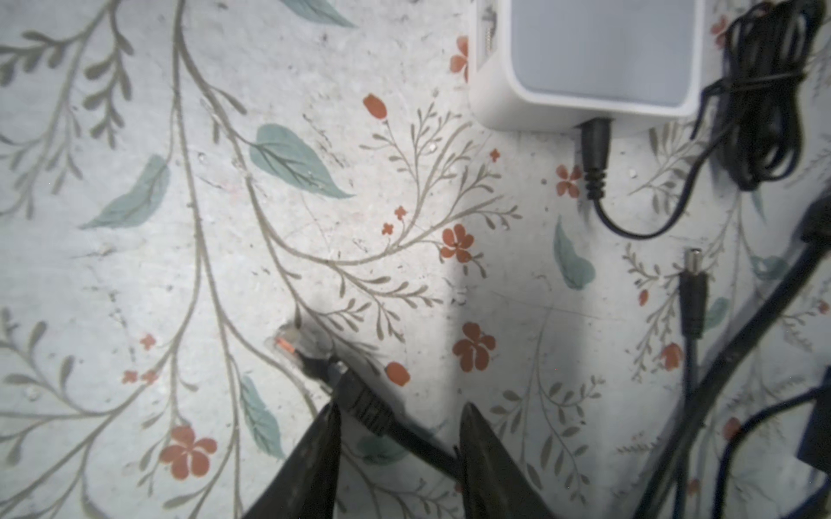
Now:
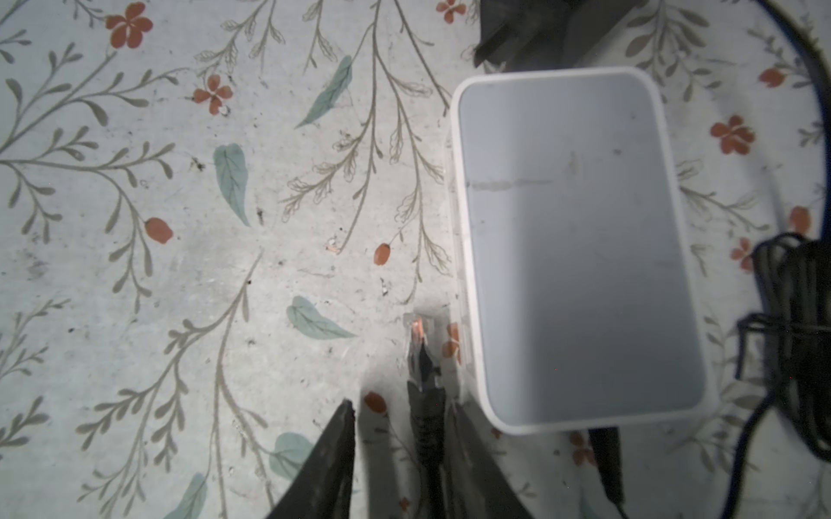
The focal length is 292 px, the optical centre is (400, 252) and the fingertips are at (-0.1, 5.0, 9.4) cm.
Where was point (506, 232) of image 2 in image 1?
out of view
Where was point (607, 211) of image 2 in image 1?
out of view
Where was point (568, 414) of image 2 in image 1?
[576, 89]
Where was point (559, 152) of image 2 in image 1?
out of view
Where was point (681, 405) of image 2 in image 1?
[669, 102]
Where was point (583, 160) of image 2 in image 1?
out of view
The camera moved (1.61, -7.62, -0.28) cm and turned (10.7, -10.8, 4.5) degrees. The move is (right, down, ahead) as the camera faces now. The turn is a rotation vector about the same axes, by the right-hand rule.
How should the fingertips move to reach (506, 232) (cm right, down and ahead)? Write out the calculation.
Match in image 1: out of view, so can't triangulate
Depth ~ 8.9 cm
Right of the camera = (x - centre x) * depth / focal length = (506 - 400) * 8.9 / 292 = 3.2 cm
Down from the camera = (y - centre y) * depth / focal length = (232 - 252) * 8.9 / 292 = -0.6 cm
From the fingertips = (right, down, depth) - fingertips = (3.2, -0.6, 8.9) - (-0.1, 5.0, 9.4) = (3.3, -5.6, -0.5) cm
Between the fingers? no
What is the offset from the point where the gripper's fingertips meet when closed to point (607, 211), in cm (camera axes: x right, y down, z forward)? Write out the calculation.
Match in image 1: out of view, so can't triangulate
Depth ~ 9.0 cm
Right of the camera = (x - centre x) * depth / focal length = (607 - 400) * 9.0 / 292 = 6.4 cm
Down from the camera = (y - centre y) * depth / focal length = (211 - 252) * 9.0 / 292 = -1.3 cm
From the fingertips = (right, down, depth) - fingertips = (6.4, -1.3, 9.0) - (-0.1, 5.0, 9.4) = (6.5, -6.3, -0.4) cm
Between the fingers? no
